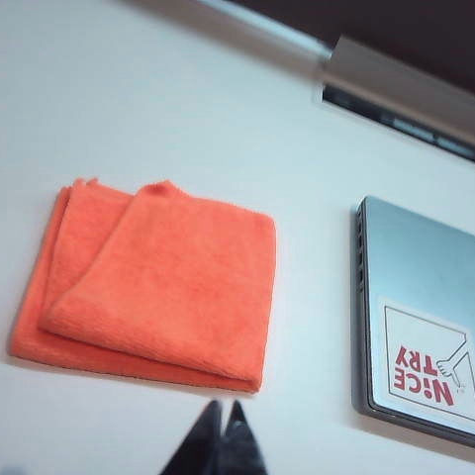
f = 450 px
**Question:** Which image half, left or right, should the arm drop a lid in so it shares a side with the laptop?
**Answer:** right

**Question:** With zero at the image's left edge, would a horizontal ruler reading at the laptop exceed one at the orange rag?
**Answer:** yes

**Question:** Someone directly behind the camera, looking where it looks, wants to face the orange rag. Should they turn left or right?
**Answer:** left

